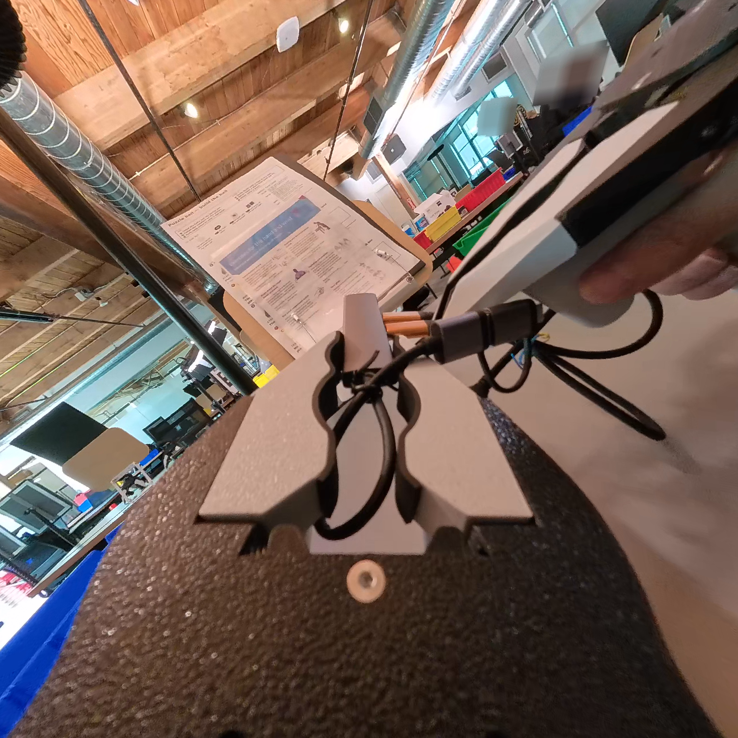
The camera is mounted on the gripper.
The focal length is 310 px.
How far into the scene is the point at (555, 318), counting from the camera in cm?
Answer: 32.1 cm
How far are the point at (633, 437) and the point at (707, 137) from each other in cm?
Answer: 13.8 cm
The point at (168, 566) — depth in cm?
Answer: 5.5 cm
